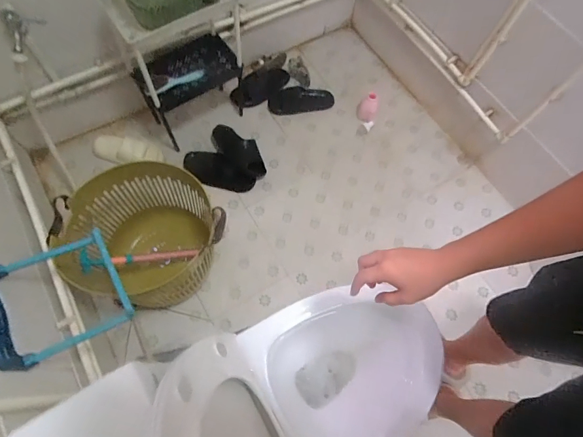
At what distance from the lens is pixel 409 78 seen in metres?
1.614

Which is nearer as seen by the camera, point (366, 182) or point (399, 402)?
point (399, 402)

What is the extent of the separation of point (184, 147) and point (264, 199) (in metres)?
0.356

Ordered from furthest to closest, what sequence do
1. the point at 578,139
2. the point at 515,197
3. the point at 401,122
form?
1. the point at 401,122
2. the point at 515,197
3. the point at 578,139

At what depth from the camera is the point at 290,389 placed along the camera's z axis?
91.8cm

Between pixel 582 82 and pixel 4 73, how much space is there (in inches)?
63.04

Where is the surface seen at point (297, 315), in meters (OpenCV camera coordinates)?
(0.013, 0.219, 0.828)

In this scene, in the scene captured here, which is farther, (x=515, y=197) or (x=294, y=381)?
(x=515, y=197)

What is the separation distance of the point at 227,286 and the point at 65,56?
84.9 centimetres

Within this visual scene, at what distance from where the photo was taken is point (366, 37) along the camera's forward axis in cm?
159.8

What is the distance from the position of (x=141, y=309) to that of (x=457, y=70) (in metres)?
1.322

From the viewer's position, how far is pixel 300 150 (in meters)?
1.425

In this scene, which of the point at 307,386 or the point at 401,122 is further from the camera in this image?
the point at 401,122

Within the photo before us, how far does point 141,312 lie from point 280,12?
3.903ft

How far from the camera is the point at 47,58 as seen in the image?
3.465 feet

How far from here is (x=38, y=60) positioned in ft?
3.445

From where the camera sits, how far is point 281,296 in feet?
4.005

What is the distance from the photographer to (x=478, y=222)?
4.370 ft

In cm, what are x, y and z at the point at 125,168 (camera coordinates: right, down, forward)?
(-45.9, -13.8, 101.4)

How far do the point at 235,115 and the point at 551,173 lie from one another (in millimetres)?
1158

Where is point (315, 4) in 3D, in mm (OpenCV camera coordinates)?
(97, -859, 1477)

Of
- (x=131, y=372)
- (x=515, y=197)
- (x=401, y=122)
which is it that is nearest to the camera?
(x=131, y=372)

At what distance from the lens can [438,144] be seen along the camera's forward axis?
4.681 feet
